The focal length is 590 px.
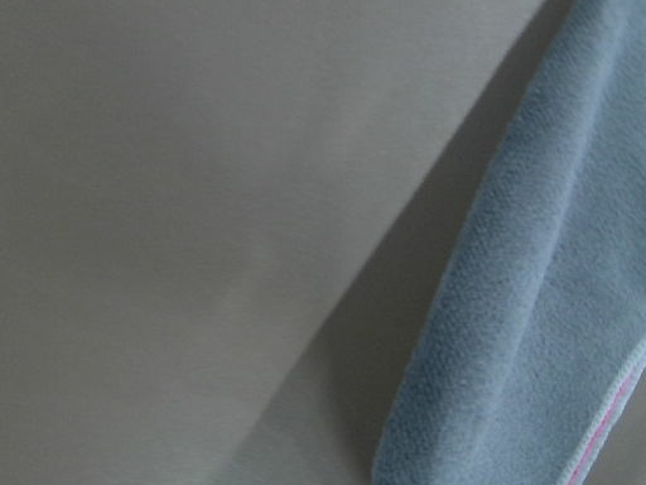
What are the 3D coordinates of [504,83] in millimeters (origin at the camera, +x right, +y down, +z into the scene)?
(69, -60, 219)

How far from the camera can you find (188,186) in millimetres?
190

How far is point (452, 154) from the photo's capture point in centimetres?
21.5

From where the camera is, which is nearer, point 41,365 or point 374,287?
point 41,365

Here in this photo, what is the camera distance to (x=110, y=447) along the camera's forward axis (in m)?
0.19

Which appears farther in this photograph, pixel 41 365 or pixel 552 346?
pixel 552 346

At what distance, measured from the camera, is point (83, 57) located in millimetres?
179

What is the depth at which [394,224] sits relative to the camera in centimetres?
21.0

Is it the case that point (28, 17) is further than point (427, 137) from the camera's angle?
No

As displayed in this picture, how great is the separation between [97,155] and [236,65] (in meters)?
0.05

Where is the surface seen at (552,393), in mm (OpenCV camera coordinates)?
(88, 58, 220)

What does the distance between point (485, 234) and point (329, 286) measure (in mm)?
57

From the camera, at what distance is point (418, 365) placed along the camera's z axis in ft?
0.63

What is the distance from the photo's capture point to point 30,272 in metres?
0.18

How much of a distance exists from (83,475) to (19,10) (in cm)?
14.1

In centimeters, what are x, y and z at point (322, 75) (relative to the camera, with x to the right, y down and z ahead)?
(0.0, -5.7, 19.9)

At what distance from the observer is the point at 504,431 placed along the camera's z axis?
0.21m

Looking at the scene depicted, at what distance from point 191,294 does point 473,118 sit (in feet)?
0.39

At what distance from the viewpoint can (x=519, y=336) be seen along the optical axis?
20.0 cm

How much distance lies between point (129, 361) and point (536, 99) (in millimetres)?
170

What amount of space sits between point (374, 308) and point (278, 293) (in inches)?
1.40
